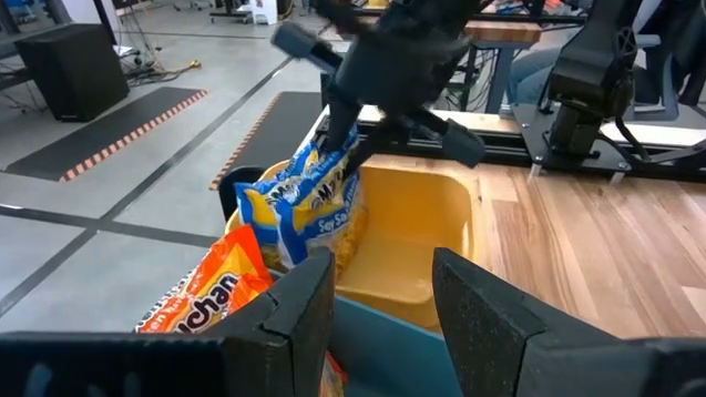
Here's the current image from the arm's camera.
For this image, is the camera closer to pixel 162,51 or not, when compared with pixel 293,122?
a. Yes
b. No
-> b
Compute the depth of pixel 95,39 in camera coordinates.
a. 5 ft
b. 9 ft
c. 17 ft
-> b
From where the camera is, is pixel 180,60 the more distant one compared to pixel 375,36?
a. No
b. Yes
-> b
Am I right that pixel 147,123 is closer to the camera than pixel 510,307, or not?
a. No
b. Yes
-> a
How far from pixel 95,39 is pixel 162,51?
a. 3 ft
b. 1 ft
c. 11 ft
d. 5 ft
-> d
